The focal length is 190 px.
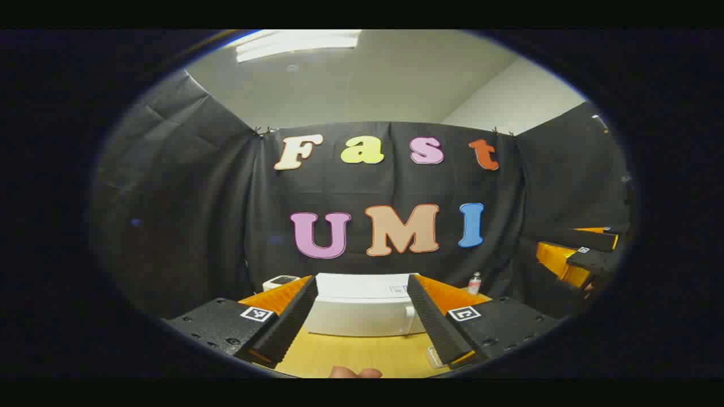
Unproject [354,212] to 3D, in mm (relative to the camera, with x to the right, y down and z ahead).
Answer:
(-31, 42, 722)

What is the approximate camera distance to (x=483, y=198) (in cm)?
69.5

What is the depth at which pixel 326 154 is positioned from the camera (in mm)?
745

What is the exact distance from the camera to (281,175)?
73.8cm

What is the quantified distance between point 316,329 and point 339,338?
0.07 m

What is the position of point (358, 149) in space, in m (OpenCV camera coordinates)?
(-0.013, -0.263, 0.743)

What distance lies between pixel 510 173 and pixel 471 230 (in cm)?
42.1

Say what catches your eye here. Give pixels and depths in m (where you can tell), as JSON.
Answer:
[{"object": "microwave oven", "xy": [362, 310], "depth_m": 0.365}, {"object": "desk", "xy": [362, 355]}]

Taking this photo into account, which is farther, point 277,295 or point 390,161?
point 390,161

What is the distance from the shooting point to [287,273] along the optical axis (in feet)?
2.32

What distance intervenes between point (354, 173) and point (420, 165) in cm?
27.6

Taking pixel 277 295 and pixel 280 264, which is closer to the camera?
pixel 277 295

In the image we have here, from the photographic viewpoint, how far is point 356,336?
1.216 feet

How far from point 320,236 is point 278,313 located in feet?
2.19

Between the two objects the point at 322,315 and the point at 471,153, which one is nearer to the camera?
the point at 322,315

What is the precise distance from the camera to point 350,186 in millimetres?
733

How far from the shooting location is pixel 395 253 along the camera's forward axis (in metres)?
0.69

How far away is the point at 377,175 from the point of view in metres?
0.74
